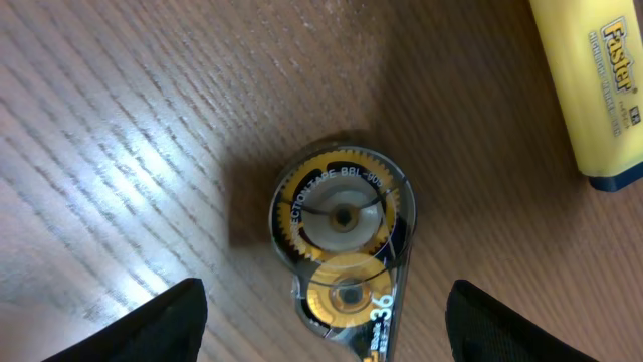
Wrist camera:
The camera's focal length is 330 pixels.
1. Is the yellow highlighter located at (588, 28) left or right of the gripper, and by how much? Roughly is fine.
80 mm to the right
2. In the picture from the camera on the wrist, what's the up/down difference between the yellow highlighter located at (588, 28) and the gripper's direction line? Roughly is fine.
71 mm up
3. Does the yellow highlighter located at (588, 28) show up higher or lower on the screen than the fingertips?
higher
